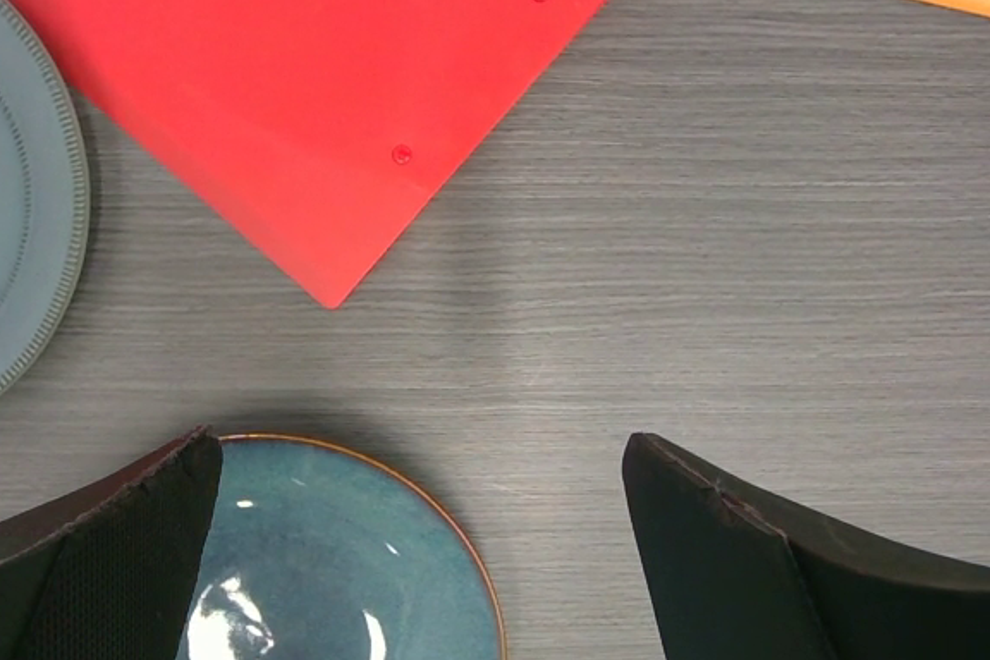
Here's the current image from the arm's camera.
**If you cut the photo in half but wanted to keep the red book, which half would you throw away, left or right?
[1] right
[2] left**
[1] right

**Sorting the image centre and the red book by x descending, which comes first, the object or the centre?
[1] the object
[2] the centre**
[2] the centre

